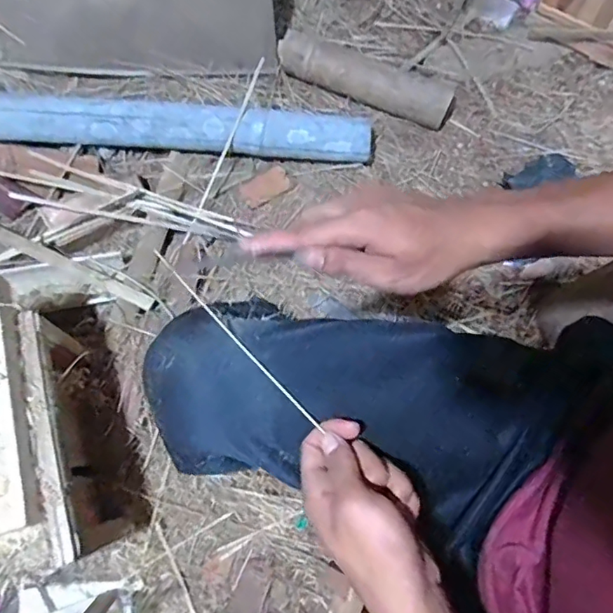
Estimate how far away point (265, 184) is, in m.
0.97
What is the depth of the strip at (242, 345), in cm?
39.9
